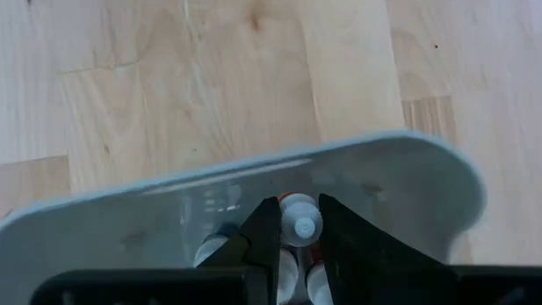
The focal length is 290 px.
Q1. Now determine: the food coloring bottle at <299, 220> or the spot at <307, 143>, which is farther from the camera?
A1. Farther: the spot at <307, 143>

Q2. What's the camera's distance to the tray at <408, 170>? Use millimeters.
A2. About 136 millimeters from the camera.

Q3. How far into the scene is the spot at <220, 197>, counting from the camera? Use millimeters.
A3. The depth is 135 millimeters.

